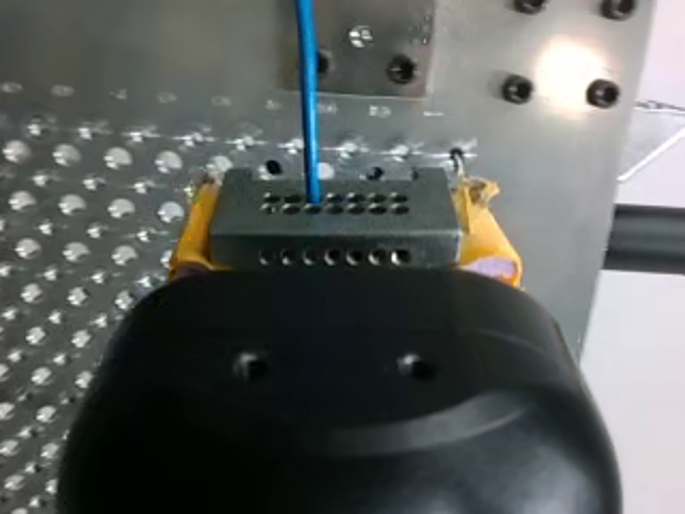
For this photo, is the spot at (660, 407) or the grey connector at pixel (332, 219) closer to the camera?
the grey connector at pixel (332, 219)
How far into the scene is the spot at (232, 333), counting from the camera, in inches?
about 2.9 inches
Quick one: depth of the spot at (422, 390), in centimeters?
about 6.6 centimeters
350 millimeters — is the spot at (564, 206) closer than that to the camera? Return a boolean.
true
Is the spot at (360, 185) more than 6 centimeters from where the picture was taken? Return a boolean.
true
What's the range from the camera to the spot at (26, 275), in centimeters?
about 26.7 centimeters
